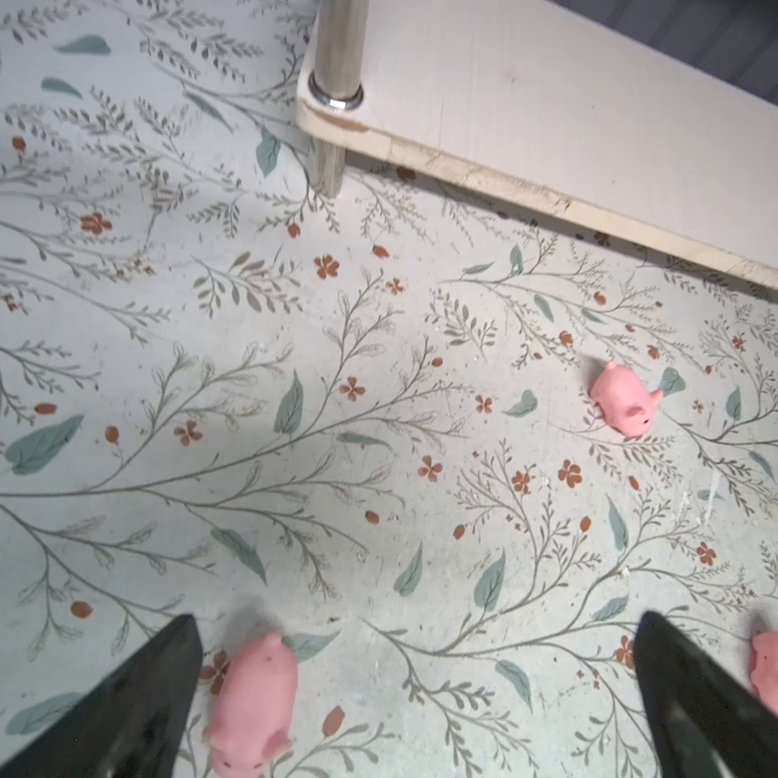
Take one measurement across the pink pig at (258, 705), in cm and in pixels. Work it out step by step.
Real span ≈ 2.9 cm
Endpoints: (217, 702), (292, 709)
Apparent span = √((292 − 217)² + (709 − 702)²) = 75 px
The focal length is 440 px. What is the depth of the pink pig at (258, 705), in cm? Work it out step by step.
Distance from the camera = focal length × real span ÷ apparent span = 440 × 2.9 ÷ 75 = 17.0 cm
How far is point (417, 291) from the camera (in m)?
0.29
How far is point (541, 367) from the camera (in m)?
0.30
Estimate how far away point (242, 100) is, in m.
0.31
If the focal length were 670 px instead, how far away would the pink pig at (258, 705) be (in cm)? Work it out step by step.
Distance from the camera = focal length × real span ÷ apparent span = 670 × 2.9 ÷ 75 = 25.9 cm
